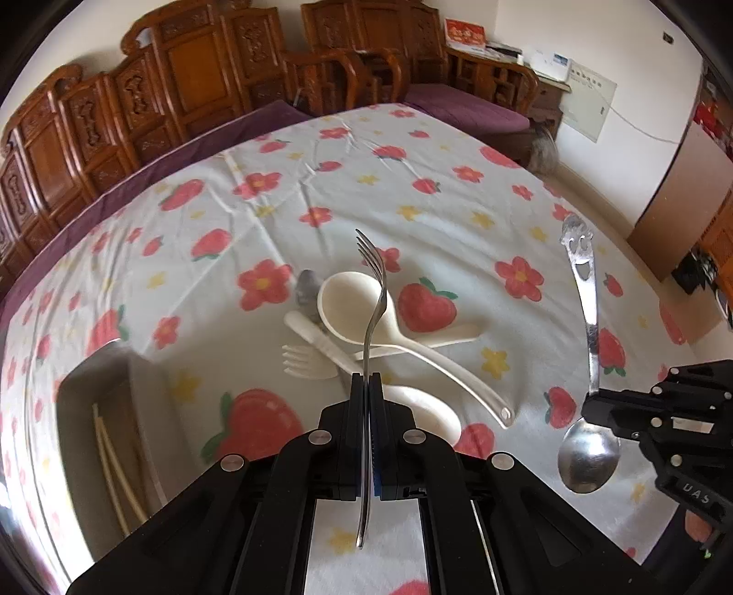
Input: Please tell me the depth of point (259, 311) as seen from the camera. No need to be exact.
Output: Looks like 23 cm.
Input: Distance from point (260, 236) to point (183, 189)? No need to be exact.
Output: Just about 23 cm.
Input: In three-dimensional space, how far apart are point (259, 311) and point (161, 164)? No need to be exact.
Output: 88 cm
Input: Need the farther of point (183, 189) and point (161, 164) from the camera.
Output: The more distant is point (161, 164).
Input: Please identify which of point (260, 236) and point (287, 432) is nearest the camera.
Output: Point (287, 432) is closer to the camera.
Input: So how far away from us is point (345, 217) in this picture? No need to be exact.
Output: Around 29 cm.
Input: Please report the distance between the lens and point (164, 231). No need to be exact.
Output: Close to 30 cm.
Input: Give the 3D distance separating point (345, 217) and point (287, 432). No need to be exact.
Output: 22 cm or so.
